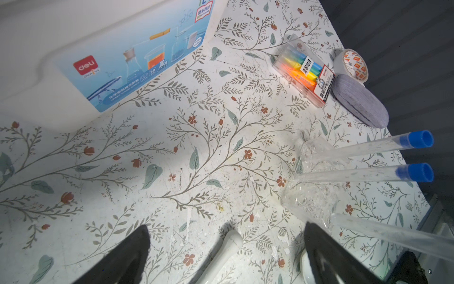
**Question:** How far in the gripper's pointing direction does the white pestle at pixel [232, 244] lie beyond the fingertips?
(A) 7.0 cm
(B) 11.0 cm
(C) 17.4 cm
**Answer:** A

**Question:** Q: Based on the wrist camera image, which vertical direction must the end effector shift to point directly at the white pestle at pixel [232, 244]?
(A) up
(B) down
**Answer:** B

